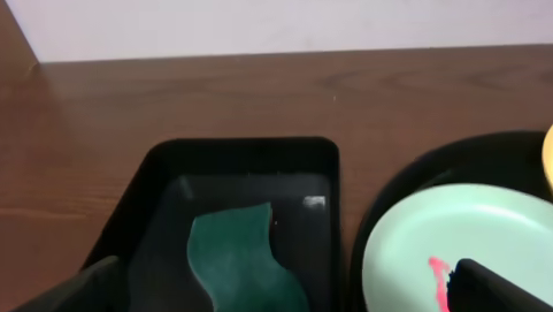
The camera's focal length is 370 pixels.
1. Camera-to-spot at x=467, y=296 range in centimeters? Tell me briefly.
Close to 8.6 cm.
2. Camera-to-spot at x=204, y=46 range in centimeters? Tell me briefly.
Close to 59.9 cm.
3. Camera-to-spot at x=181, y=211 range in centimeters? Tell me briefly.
Close to 36.2 cm.
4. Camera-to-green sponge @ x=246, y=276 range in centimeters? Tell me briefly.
Close to 26.6 cm.
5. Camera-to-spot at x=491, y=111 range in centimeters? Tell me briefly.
Close to 42.6 cm.
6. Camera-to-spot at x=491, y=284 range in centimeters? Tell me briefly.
Close to 7.7 cm.
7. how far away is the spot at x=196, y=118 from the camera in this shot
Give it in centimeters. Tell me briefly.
Depth: 48.5 cm.
